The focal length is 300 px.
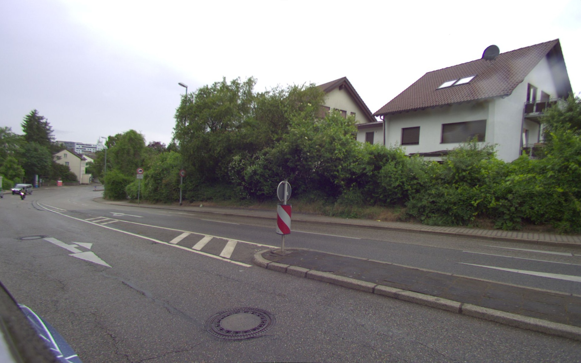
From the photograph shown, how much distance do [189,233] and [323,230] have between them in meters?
5.04

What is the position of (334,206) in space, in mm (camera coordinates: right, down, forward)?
(2719, 1408, 16816)

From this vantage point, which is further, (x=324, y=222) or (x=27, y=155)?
(x=27, y=155)

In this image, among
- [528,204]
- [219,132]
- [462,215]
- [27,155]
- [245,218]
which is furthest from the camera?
[27,155]

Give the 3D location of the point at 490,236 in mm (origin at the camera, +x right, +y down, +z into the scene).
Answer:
(6835, 1800, 10073)

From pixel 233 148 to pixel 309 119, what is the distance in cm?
595

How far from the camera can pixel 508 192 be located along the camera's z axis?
1117 centimetres

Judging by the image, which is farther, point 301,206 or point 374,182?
point 301,206

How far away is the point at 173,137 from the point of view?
2495 centimetres

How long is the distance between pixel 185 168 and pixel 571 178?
976 inches

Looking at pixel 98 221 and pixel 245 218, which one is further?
pixel 245 218

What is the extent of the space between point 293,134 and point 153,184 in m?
19.5

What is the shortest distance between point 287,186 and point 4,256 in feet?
44.7

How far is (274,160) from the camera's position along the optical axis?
59.4 feet

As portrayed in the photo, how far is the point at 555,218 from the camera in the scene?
34.0 ft

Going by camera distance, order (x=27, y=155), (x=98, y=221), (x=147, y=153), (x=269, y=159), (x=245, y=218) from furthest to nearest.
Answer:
(x=27, y=155) → (x=147, y=153) → (x=269, y=159) → (x=245, y=218) → (x=98, y=221)

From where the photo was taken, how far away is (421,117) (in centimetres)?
2291

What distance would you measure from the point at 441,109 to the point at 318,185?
36.9ft

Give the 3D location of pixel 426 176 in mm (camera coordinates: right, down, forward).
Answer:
(5901, -167, 12661)

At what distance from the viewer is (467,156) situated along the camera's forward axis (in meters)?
12.3

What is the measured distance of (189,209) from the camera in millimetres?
24108

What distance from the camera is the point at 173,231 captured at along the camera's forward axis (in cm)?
1049

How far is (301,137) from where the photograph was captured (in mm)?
17317
